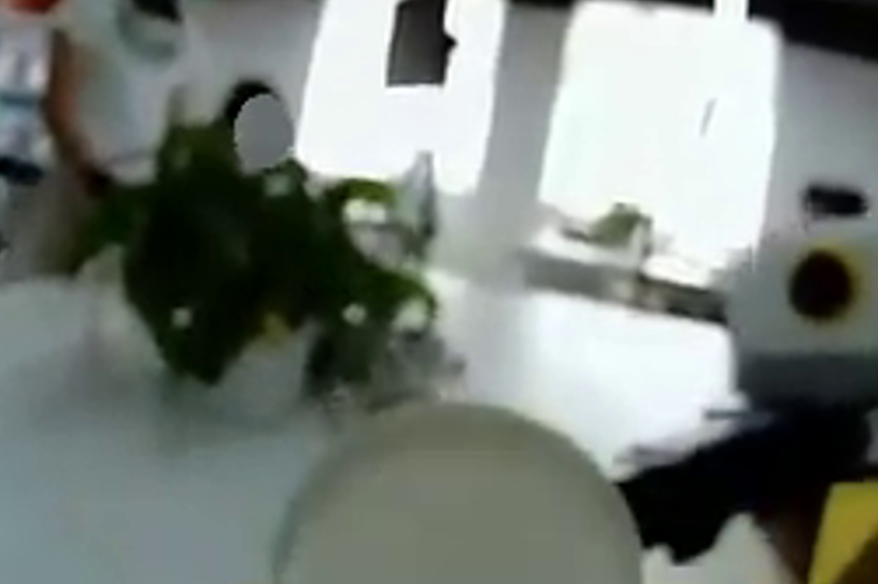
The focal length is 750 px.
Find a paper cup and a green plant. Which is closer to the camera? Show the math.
Paper cup: at (456, 557), depth ≈ 10.2 cm
Green plant: at (239, 257), depth ≈ 67.3 cm
Compare the depths: 10.2 < 67.3
Closer to the camera: paper cup
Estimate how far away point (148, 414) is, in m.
0.74
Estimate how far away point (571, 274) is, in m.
3.25
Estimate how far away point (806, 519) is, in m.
0.23
